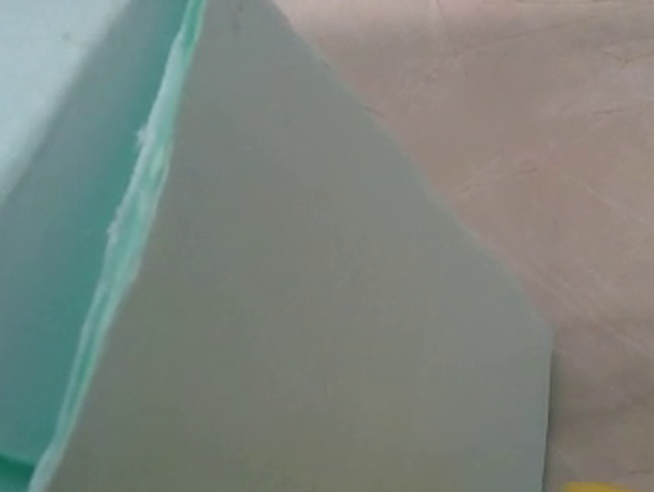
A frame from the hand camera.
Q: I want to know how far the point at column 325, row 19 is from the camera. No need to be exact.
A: 21 cm
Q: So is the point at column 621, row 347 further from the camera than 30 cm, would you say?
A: no
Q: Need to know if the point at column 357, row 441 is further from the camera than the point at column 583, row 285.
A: no
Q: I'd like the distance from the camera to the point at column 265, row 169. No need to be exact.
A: 7 cm
